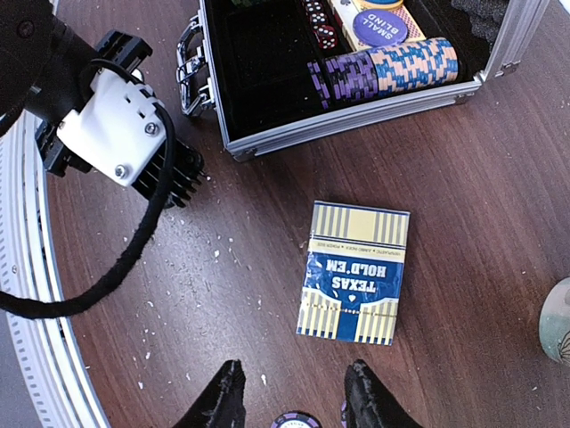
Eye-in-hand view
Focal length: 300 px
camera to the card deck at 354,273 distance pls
19.1cm
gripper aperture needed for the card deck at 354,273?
6.4cm
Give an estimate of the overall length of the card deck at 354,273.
9.0cm
